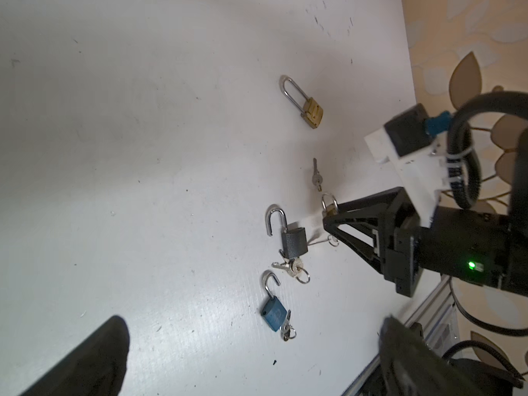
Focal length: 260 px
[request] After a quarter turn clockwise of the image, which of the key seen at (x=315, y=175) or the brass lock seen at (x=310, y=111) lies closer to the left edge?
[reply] The key.
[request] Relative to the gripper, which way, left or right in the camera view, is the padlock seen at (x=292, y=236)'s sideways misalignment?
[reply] Right.
